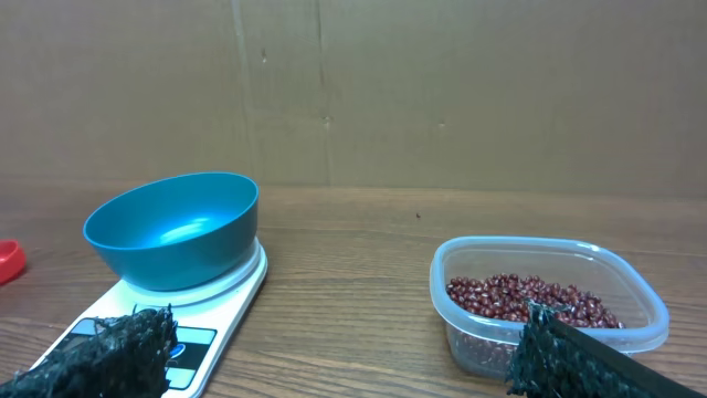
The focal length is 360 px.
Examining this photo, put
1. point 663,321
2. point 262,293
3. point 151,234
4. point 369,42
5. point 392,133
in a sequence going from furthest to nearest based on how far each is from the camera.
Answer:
point 392,133 > point 369,42 > point 151,234 > point 262,293 > point 663,321

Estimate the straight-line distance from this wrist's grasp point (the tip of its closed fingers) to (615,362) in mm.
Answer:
57

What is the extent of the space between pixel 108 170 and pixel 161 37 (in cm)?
31.1

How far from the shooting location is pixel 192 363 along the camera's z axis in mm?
289

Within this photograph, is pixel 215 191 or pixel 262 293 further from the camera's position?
pixel 215 191

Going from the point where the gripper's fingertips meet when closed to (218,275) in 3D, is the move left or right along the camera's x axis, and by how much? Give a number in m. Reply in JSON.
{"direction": "left", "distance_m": 0.131}

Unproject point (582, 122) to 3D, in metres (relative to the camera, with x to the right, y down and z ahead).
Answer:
(0.343, -0.111, 0.525)

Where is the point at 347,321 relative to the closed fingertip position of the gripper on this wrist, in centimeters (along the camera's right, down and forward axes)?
(-0.3, 8.5, 25.2)

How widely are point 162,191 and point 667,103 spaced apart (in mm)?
680

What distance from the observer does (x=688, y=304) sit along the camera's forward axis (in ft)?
1.118

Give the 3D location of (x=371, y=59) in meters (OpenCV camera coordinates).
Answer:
(0.033, -0.212, 0.551)

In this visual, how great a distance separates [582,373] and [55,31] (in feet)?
2.832

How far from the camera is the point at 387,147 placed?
23.74 inches

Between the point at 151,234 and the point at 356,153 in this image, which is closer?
the point at 151,234

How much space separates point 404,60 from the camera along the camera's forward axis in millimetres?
541

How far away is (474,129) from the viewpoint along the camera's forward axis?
1.845 ft

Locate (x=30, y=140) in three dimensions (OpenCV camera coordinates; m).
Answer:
(-0.666, -0.117, 0.739)

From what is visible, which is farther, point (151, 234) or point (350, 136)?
point (350, 136)

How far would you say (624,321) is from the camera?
0.274 metres

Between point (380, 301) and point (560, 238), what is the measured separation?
0.852 ft

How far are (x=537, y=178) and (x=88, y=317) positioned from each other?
0.614 m

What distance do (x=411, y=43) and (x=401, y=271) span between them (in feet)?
1.100

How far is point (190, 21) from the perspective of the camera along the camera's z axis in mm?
579

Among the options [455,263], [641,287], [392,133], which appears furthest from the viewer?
[392,133]

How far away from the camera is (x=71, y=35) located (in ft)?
2.064

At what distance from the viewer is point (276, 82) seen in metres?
0.595

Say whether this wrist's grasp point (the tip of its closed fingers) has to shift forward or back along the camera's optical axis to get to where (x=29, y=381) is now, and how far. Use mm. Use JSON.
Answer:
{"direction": "back", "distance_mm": 38}
